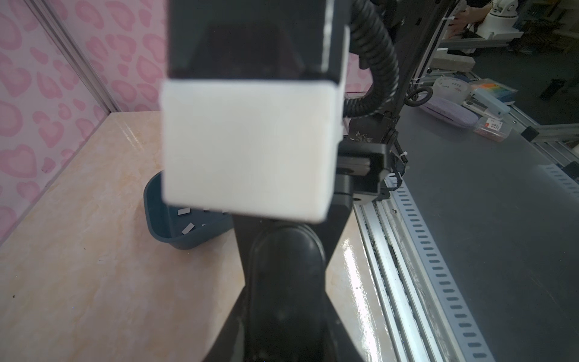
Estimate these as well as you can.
<question>Estimate the distance between the camera and the dark blue tray at (188,242).
Options: 22.0 cm | 86.9 cm | 34.8 cm | 55.0 cm</question>
<answer>34.8 cm</answer>
<question>From the camera, how far is the spot at (434,197)?
Options: 9.4 cm | 43.9 cm | 20.3 cm</question>
<answer>43.9 cm</answer>
<question>Which one's nearer, the spot at (41,131) or the spot at (99,287)?
Options: the spot at (99,287) | the spot at (41,131)</question>
<answer>the spot at (99,287)</answer>
<question>Work out how far the spot at (399,319) is from the camera's viewpoint.
Options: 66.9 cm | 31.2 cm</question>
<answer>31.2 cm</answer>
<question>the spot at (444,267) or the spot at (480,31) nearer to camera
Options: the spot at (444,267) | the spot at (480,31)</question>
<answer>the spot at (444,267)</answer>
